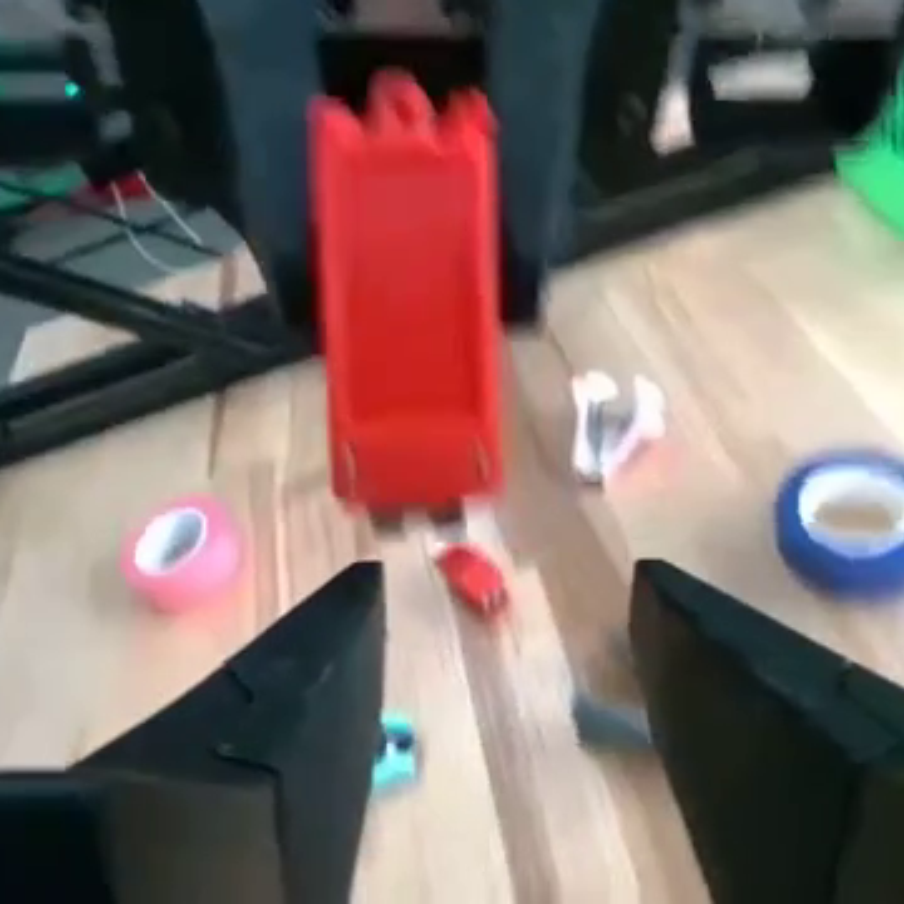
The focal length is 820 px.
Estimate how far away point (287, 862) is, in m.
0.062
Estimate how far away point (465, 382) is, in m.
0.077
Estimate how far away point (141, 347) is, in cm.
59.1
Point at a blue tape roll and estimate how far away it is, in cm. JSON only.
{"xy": [870, 561], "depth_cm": 31.8}
